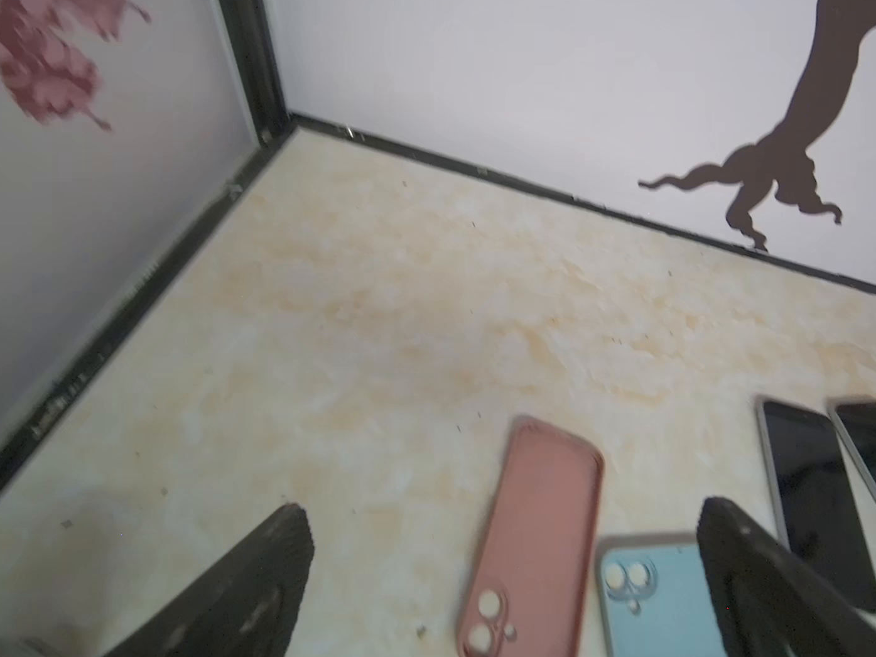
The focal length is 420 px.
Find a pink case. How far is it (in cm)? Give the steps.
Pixel: (537, 537)
Edges: (477, 544), (591, 560)
Apparent span = sqrt((591 - 477)**2 + (560 - 544)**2) = 115 px
Actual span ~ 8.0 cm
Depth = focal length * actual span / apparent span = 420 * 8.0 / 115 = 29.2 cm
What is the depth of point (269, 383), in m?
0.321
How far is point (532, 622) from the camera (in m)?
0.266
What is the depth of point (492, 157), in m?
0.525
